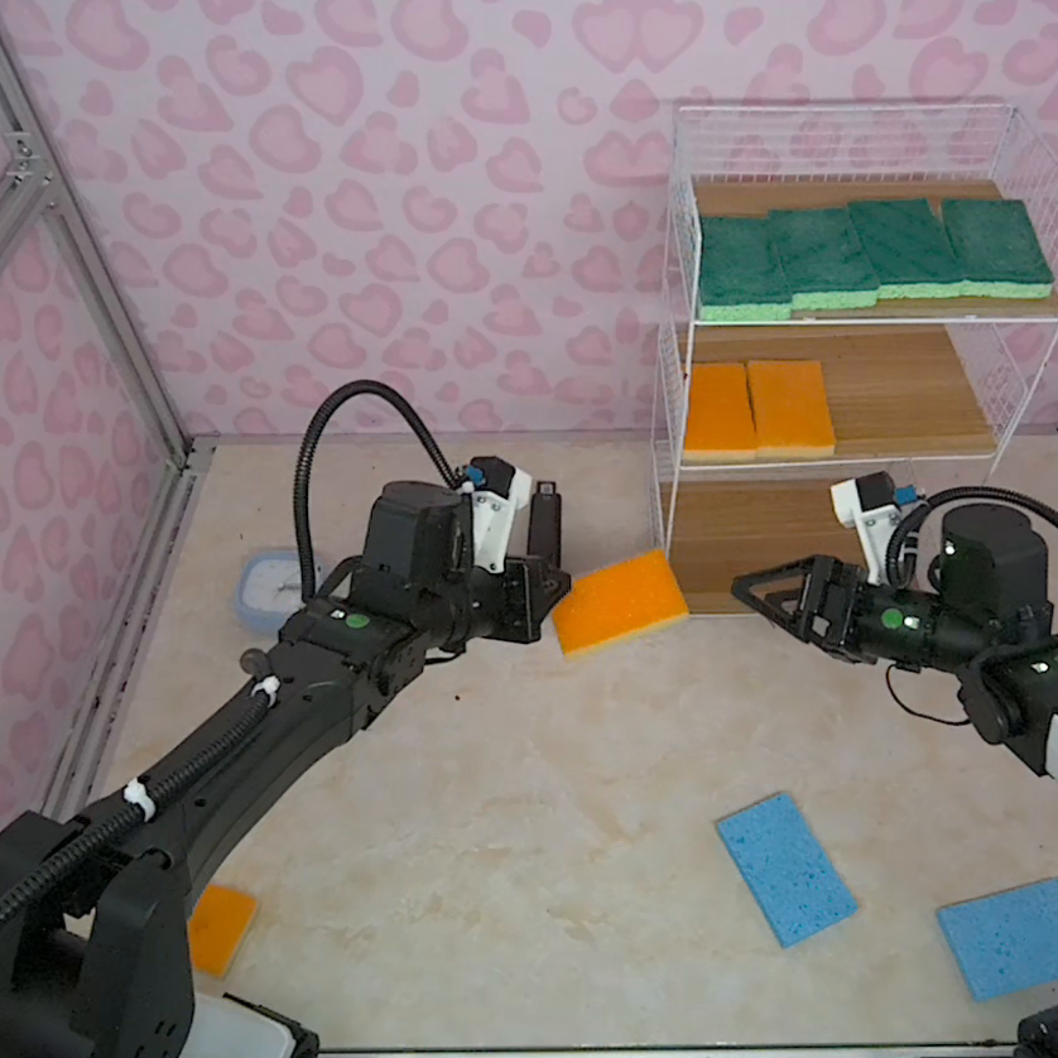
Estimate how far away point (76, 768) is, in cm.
98.5
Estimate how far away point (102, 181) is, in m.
0.983
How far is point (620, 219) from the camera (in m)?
1.032
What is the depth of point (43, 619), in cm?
99.5
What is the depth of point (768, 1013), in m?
0.803
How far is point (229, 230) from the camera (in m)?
1.033
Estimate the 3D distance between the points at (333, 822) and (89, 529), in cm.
46.0
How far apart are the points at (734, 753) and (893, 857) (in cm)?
17.4
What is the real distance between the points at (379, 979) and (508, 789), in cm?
20.1
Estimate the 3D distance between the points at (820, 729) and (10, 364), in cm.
89.3
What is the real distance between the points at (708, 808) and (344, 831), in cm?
35.1
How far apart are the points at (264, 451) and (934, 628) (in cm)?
87.9
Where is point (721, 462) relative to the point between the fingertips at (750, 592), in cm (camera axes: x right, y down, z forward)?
-1.2, -11.3, 8.1
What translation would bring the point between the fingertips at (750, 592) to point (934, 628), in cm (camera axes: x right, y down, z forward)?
11.3, 1.7, -10.8
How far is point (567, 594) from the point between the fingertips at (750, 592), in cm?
15.8
